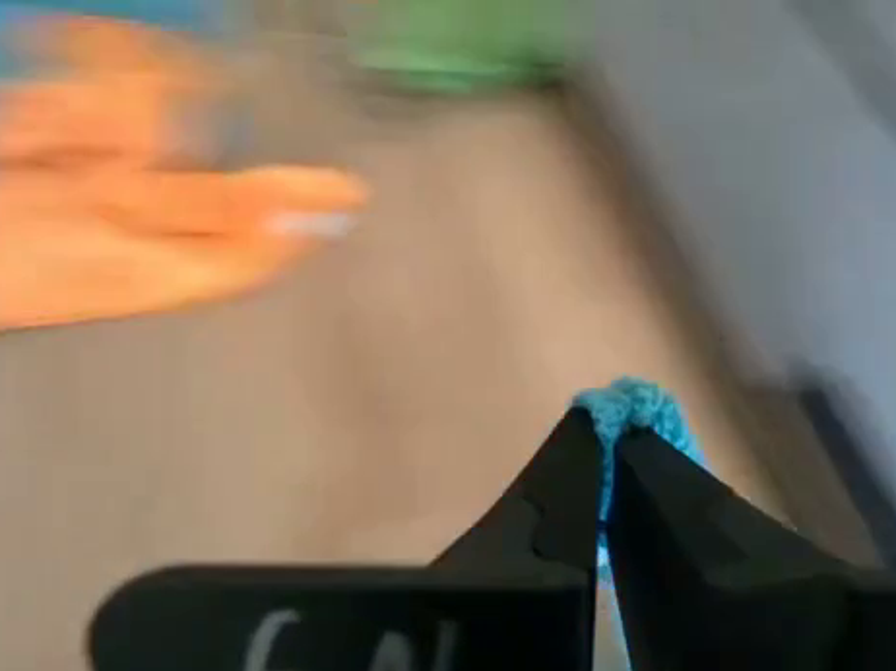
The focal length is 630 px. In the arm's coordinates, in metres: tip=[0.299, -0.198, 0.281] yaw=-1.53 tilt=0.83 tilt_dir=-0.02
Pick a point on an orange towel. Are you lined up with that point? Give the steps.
Orange towel: at (99, 235)
Going straight down, the gripper lands at: (516, 601)
Gap right in the picture ≈ -0.284 m
Gap up in the picture ≈ 0.223 m
Picture right, in the arm's axes = (cos(yaw), sin(yaw)) = (cos(-1.53), sin(-1.53)) = (0.041, -0.999)
Picture up, in the arm's axes = (-sin(yaw), cos(yaw)) = (0.999, 0.041)
Move = gap right · picture right + gap up · picture up = -0.284 · (0.041, -0.999) + 0.223 · (0.999, 0.041) = (0.211, 0.293) m
Goal = tip + move = (0.299, -0.198) + (0.211, 0.293) = (0.510, 0.095) m
Distance to move = √(0.211² + 0.293²) = 0.361 m
Lined up (within 0.02 m)? 0.361 ≥ 0.02, so no
